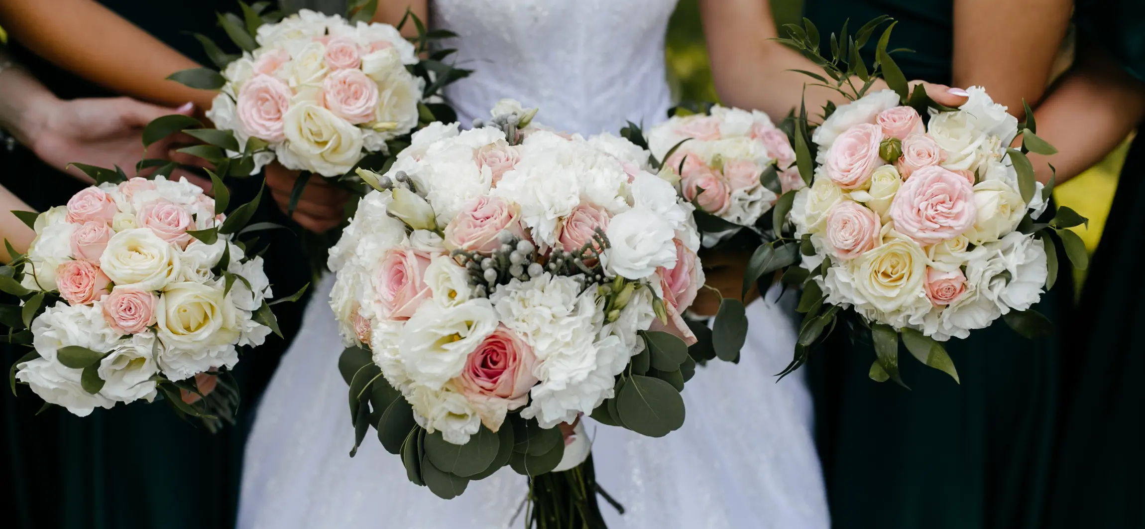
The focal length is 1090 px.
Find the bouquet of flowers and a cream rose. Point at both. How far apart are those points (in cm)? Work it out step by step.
Bouquet of flowers: pixel (921, 219), depth ≈ 89.7 cm
Cream rose: pixel (140, 260), depth ≈ 92.7 cm
Offset across the image ≈ 65.7 cm
Depth offset = 92.7 - 89.7 = 3.0 cm
Straight-line distance = √(offset across the image² + depth offset²) = √(65.7² + 3.0²) = 65.8 cm
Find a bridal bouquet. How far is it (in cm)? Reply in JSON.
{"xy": [515, 304], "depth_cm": 83.9}
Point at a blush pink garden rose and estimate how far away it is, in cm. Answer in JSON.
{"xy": [498, 376], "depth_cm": 83.8}
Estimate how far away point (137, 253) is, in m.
0.94
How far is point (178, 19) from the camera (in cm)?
135.8
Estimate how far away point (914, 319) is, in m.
0.93
